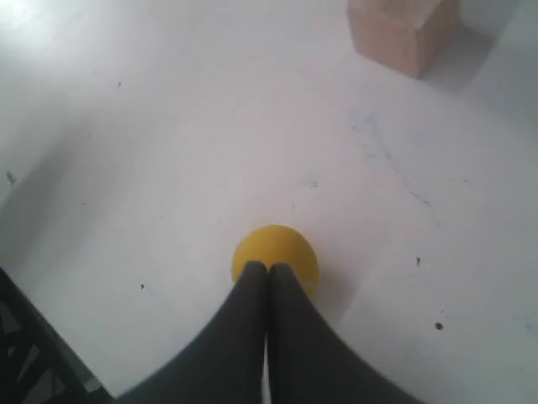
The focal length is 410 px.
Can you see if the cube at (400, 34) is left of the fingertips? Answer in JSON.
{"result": false}
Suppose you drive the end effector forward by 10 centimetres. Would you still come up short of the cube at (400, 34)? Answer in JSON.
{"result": true}
